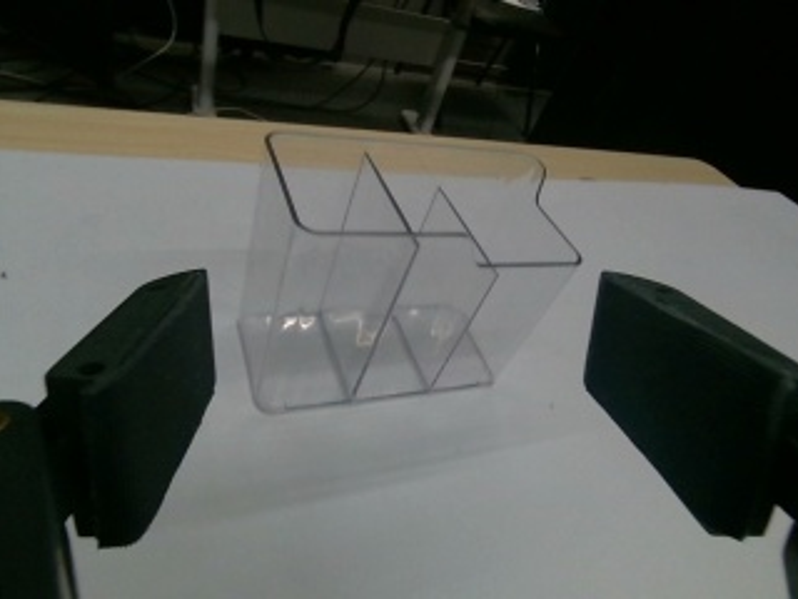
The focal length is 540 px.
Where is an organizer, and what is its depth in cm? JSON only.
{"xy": [415, 260], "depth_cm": 19.5}
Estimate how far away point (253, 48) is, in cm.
190.6
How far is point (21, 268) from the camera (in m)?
0.257
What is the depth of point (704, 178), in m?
0.633
